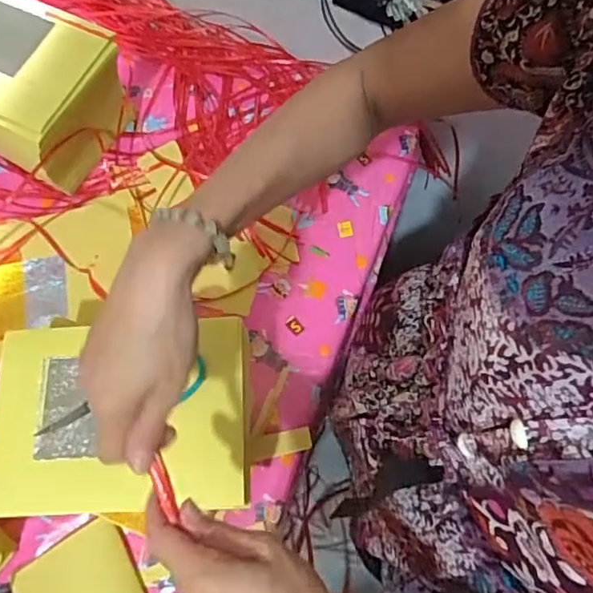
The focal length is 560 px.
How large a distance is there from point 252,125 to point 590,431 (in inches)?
24.72

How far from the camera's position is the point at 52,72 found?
1.986 ft

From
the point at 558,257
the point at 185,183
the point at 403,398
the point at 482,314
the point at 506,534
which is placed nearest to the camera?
the point at 558,257

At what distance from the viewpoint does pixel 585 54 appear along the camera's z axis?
9.59 inches

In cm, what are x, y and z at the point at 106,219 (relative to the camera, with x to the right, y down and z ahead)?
(-25.2, -10.5, 71.6)

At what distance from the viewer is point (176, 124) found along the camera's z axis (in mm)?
763

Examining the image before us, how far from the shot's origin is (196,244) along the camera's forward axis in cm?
32.1

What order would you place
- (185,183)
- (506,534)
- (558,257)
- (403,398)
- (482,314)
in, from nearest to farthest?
1. (558,257)
2. (482,314)
3. (506,534)
4. (403,398)
5. (185,183)

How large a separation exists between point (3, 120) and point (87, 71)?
10.9 cm

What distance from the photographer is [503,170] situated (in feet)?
3.50

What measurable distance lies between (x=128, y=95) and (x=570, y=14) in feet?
2.22

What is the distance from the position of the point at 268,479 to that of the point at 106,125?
1.620 feet

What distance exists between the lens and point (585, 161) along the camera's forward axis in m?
0.23

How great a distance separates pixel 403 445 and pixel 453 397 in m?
0.13

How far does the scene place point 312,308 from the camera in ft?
2.31

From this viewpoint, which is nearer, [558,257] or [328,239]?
[558,257]

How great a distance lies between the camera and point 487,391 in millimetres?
290

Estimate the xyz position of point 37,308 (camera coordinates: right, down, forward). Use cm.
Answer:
(-32.9, 1.1, 70.1)

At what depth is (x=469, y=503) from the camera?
34.0cm

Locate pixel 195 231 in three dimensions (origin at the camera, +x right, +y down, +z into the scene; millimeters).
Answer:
(-60, -40, 323)

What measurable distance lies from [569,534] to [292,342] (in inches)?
18.13

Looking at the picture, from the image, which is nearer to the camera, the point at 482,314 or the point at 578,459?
the point at 578,459

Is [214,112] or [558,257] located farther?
[214,112]
